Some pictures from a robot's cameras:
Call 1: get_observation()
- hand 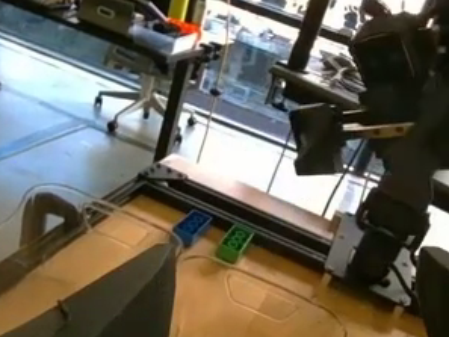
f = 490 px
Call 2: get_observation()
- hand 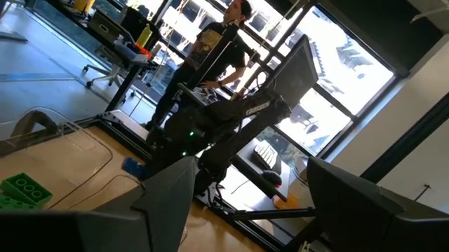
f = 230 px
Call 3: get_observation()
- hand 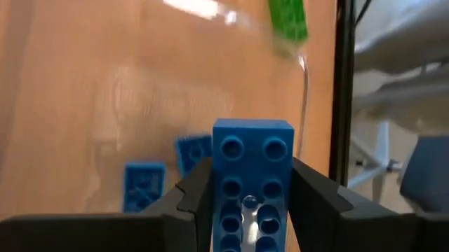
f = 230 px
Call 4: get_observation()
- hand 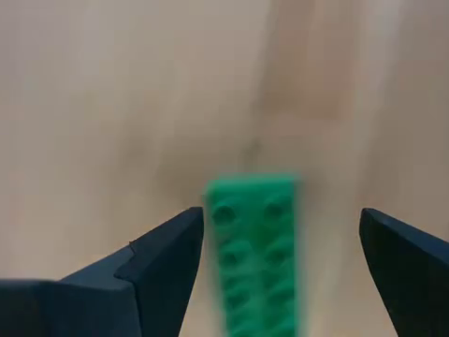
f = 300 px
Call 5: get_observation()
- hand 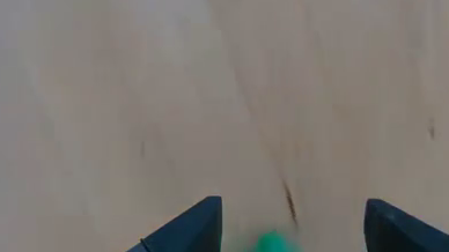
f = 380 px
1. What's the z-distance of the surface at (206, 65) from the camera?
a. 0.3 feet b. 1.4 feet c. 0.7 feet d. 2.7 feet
c
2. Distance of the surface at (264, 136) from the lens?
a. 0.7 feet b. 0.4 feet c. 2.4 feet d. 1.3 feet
a
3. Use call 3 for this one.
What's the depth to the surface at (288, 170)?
0.3 feet.
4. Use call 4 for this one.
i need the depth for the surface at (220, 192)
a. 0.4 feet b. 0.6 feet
a
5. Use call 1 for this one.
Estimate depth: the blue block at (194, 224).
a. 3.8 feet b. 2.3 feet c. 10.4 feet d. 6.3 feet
b
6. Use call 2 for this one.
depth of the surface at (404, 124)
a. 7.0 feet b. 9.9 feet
b
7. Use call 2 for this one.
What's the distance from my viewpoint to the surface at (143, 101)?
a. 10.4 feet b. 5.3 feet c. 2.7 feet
a
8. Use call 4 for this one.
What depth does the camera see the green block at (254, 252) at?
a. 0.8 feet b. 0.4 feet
b
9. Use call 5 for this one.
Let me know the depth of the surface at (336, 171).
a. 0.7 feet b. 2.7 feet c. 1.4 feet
a
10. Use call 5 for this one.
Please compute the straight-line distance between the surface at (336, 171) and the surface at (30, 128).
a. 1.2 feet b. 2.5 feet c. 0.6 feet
c
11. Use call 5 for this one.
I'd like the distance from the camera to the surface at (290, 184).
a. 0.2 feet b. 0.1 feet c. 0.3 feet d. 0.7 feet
d
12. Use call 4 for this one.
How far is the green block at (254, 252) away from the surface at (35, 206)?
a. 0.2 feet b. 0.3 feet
b
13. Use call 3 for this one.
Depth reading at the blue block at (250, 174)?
0.3 feet.
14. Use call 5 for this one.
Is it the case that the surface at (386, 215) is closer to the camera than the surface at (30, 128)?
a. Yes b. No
a
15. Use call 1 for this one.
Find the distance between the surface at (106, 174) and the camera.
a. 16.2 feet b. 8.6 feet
b
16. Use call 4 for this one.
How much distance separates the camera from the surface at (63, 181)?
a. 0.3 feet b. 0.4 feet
b
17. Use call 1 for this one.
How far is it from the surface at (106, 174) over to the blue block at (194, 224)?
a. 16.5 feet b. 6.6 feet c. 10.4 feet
b
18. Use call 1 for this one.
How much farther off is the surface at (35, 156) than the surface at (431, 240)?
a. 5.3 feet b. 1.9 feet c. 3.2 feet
a
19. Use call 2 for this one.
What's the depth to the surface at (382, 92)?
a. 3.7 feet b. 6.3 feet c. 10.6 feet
c
